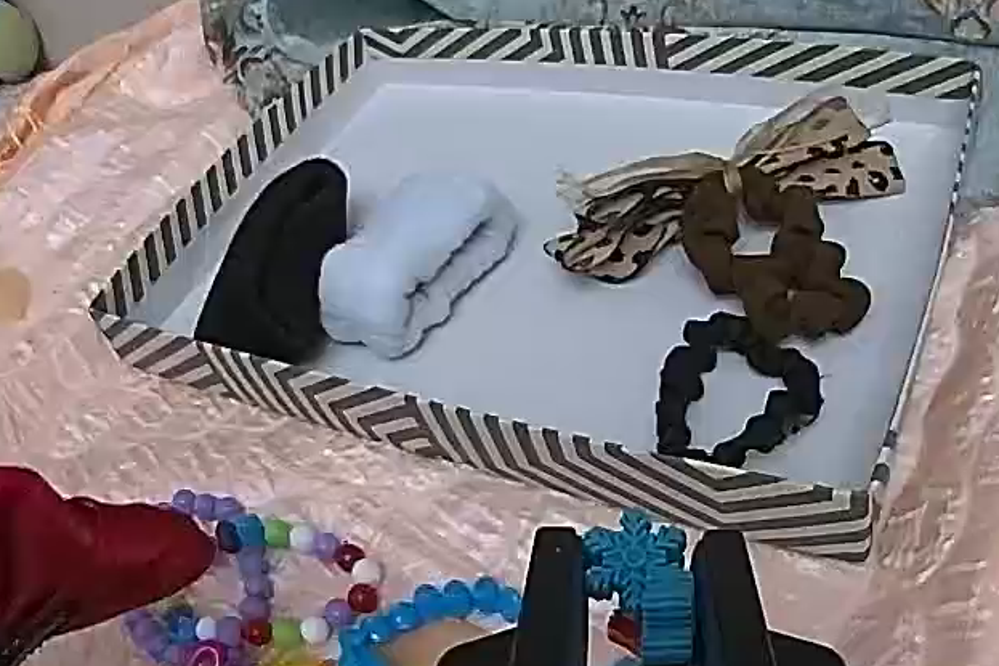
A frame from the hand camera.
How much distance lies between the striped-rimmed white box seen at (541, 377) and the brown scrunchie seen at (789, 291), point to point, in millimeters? ~93 mm.
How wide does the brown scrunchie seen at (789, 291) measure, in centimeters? ~4.6 cm.
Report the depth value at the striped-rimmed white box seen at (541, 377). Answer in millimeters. ~353 mm.
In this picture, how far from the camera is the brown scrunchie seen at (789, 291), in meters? ~0.336 m.
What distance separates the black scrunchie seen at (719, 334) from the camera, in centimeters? ~34.0 cm.
